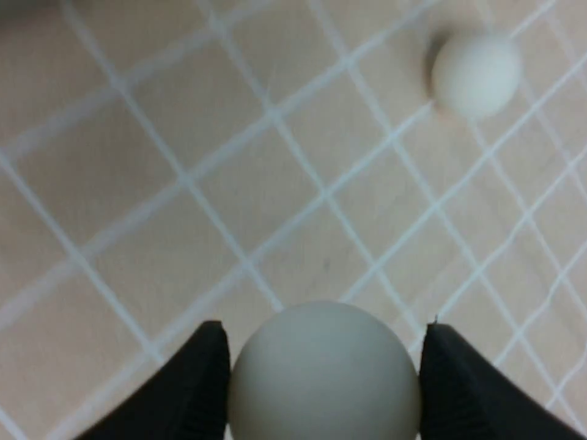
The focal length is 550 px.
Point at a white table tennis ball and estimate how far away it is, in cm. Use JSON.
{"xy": [325, 382], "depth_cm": 9.9}
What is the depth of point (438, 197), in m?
0.289
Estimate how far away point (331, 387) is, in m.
0.099
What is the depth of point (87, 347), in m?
0.201
